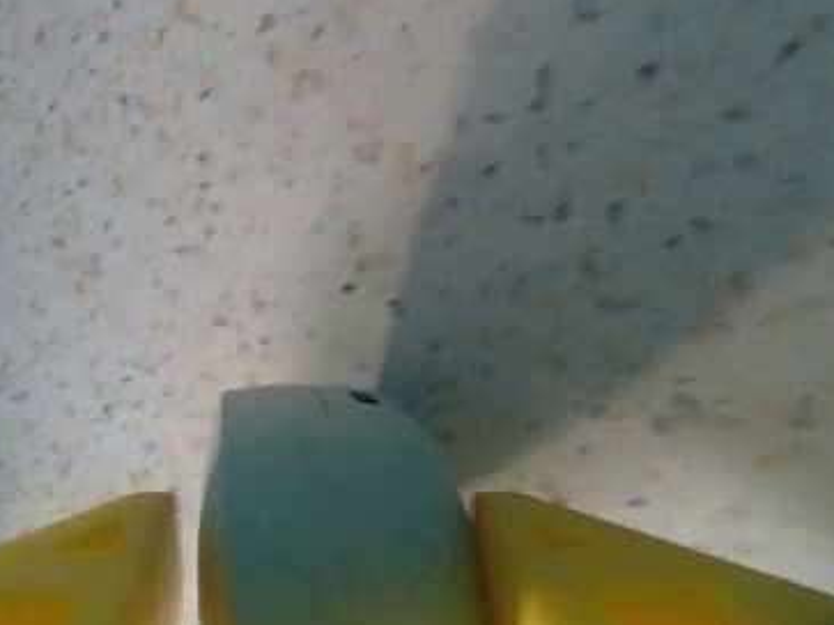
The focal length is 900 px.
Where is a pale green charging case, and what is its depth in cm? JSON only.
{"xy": [329, 621], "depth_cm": 7.7}
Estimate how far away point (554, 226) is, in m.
0.108
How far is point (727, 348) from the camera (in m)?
0.097
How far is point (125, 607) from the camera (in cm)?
7.0
